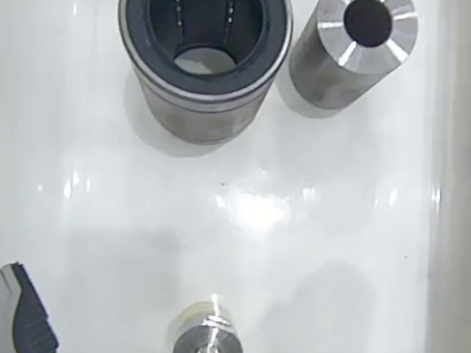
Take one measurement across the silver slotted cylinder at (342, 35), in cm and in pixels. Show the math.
True size ≈ 3.6 cm
Edge pixels: (310, 20), (401, 64)
Size in pixels = √((401 − 310)² + (64 − 20)²) = 101 px
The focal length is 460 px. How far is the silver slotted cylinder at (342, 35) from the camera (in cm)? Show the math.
Depth = focal length × true size / size in pixels = 460 × 3.6 / 101 = 16.4 cm
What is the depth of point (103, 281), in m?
0.20
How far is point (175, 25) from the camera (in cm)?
17.1
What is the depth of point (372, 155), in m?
0.22
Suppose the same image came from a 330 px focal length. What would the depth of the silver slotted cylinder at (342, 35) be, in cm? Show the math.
Depth = focal length × true size / size in pixels = 330 × 3.6 / 101 = 11.8 cm
